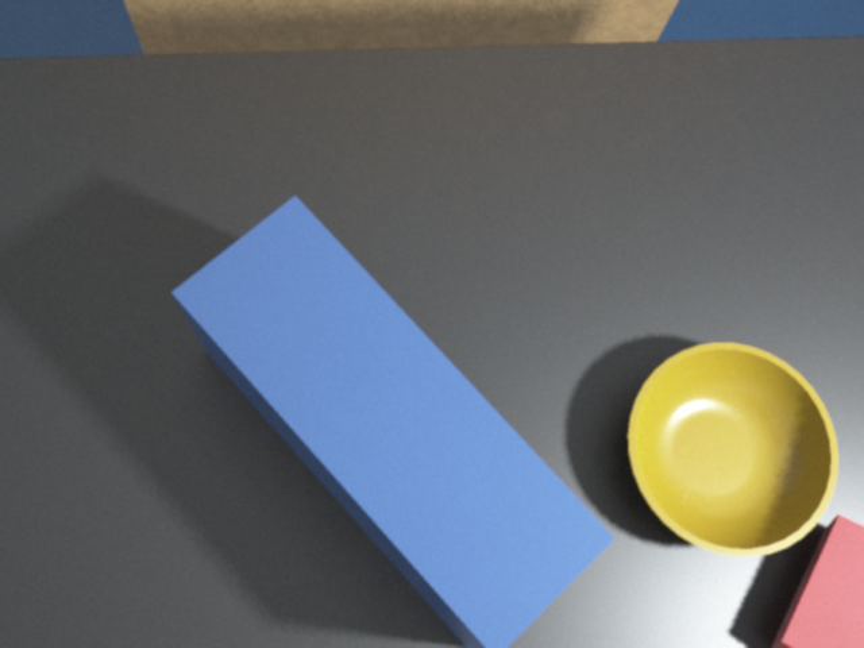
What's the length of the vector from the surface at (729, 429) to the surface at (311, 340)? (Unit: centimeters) 20.9 cm
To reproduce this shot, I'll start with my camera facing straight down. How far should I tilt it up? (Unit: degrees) 17°
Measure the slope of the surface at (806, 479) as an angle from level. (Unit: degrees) 59°
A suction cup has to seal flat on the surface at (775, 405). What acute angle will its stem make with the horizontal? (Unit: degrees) 39°
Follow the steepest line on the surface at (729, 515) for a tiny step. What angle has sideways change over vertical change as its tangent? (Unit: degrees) 57°
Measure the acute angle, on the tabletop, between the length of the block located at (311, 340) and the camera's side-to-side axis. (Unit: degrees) 47°
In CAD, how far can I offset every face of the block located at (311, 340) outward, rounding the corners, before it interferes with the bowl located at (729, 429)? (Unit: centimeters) 3.6 cm
